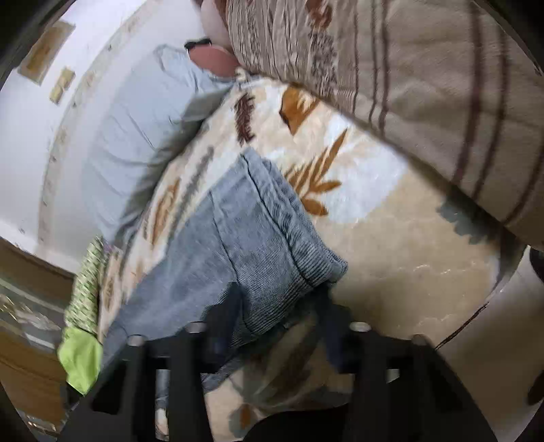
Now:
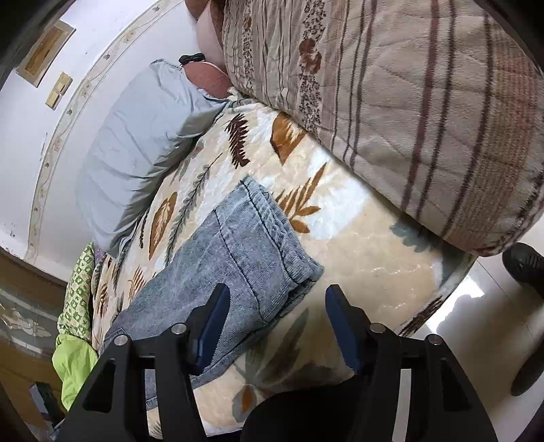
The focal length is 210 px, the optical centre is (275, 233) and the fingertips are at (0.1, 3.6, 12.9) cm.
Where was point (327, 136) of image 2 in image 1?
[347, 96]
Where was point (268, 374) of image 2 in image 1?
[271, 395]
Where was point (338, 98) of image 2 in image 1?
[357, 47]
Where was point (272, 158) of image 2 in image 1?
[281, 130]
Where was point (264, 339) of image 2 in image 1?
[266, 354]
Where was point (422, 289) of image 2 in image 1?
[474, 295]
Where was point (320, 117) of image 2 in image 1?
[336, 76]
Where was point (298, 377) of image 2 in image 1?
[308, 400]
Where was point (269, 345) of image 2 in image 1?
[272, 362]
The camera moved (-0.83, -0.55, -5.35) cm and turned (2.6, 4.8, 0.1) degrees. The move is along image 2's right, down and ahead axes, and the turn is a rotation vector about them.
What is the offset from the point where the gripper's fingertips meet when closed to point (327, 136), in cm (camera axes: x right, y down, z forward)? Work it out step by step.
Same point in image 1: (347, 96)
Lens distortion: too large to triangulate
Estimated depth ≈ 21.3 cm
Right of the camera ≈ 5.8 cm
Down from the camera ≈ -11.0 cm
From the fingertips = (right, down, depth) − fingertips = (5.8, -11.0, 21.3) − (0.1, 3.6, 12.9) = (5.7, -14.6, 8.4) cm
Is that point where the fingertips would close? no
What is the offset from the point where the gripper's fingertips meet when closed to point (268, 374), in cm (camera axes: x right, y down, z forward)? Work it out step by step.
Same point in image 1: (271, 395)
Lens distortion: too large to triangulate
Estimated depth ≈ 17.9 cm
Right of the camera ≈ -0.8 cm
Down from the camera ≈ 14.4 cm
From the fingertips = (right, down, depth) − fingertips = (-0.8, 14.4, 17.9) − (0.1, 3.6, 12.9) = (-0.9, 10.8, 5.0) cm
Is that point where the fingertips would close? no
